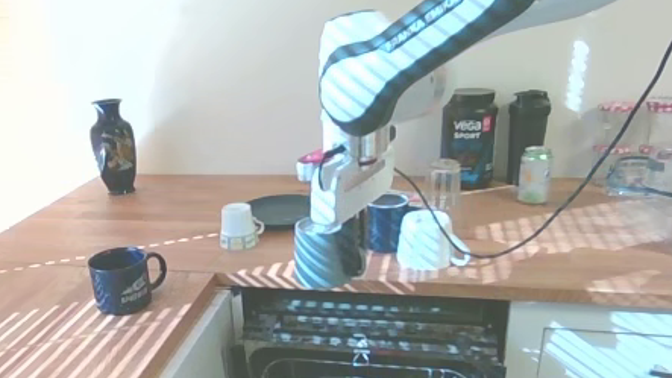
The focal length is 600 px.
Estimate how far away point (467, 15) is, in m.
0.54
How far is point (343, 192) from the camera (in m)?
0.78
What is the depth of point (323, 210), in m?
0.76
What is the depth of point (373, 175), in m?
0.85
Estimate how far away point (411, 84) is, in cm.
60.3
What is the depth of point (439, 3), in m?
0.56
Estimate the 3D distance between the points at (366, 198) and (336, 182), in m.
0.10
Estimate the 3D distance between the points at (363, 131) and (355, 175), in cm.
15.3
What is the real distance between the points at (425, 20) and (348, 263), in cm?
38.8
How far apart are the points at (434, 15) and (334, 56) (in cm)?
12.1
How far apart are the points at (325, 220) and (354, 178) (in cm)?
8.0
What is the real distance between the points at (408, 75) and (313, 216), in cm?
23.3
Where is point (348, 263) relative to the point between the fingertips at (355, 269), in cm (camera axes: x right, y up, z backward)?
-1.3, 0.9, 0.9
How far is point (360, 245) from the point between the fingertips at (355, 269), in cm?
4.4
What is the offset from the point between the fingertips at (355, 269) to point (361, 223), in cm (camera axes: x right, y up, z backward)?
0.3, 6.5, 3.1
